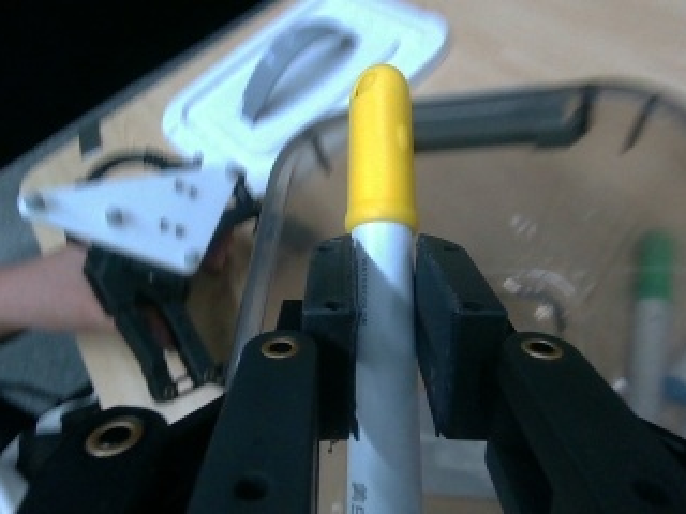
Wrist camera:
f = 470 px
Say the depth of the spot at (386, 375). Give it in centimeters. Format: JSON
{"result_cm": 9.4}
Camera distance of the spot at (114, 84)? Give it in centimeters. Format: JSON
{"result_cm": 56.3}
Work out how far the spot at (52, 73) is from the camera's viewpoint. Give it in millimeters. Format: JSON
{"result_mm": 522}
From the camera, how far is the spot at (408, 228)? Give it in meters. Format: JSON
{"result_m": 0.114}
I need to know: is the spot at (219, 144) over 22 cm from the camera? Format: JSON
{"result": true}
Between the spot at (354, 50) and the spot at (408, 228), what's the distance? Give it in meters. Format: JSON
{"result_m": 0.346}
